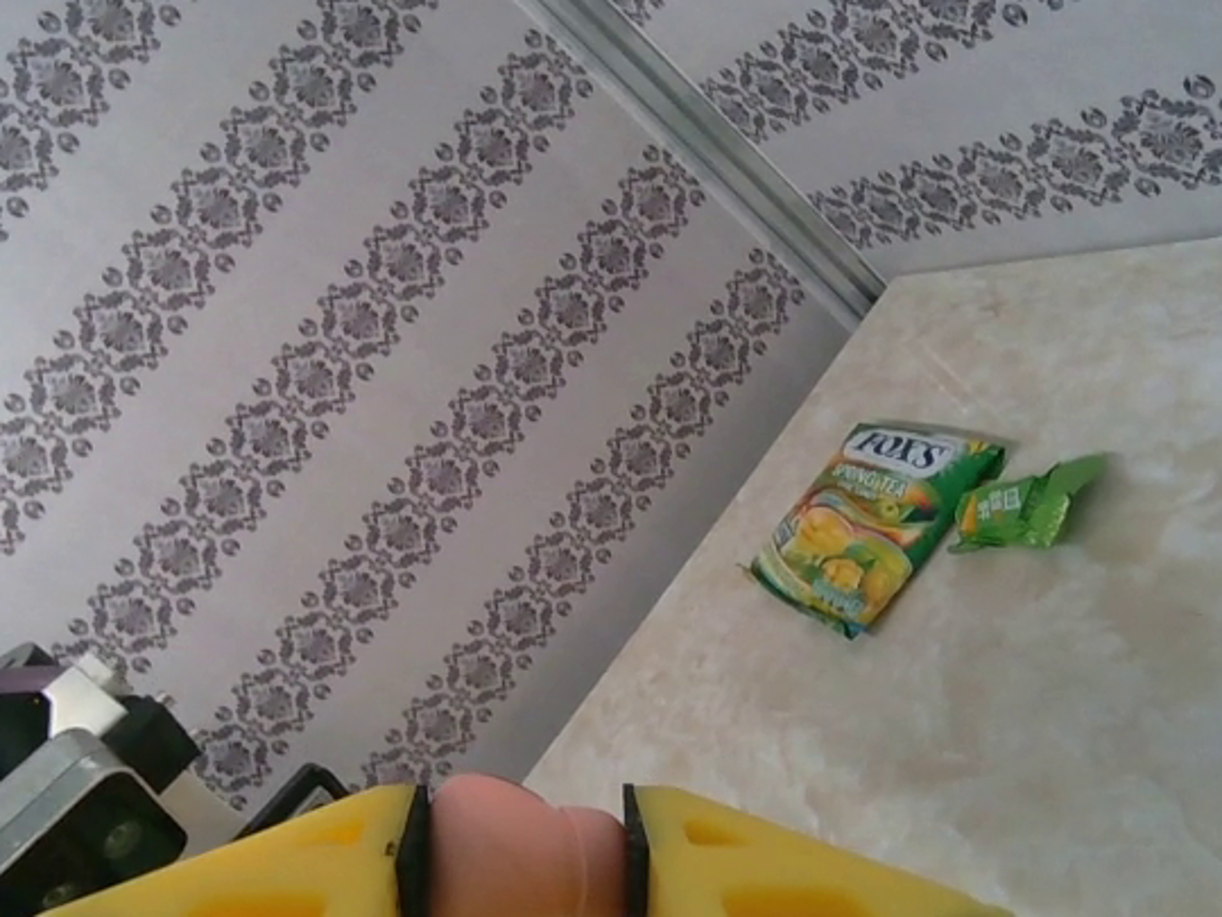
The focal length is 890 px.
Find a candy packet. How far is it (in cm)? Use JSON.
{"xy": [876, 510], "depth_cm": 56.5}
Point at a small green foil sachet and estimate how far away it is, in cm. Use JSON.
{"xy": [1023, 510], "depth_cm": 47.1}
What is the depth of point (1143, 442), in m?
0.460
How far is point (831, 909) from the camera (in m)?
0.069
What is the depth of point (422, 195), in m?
0.719
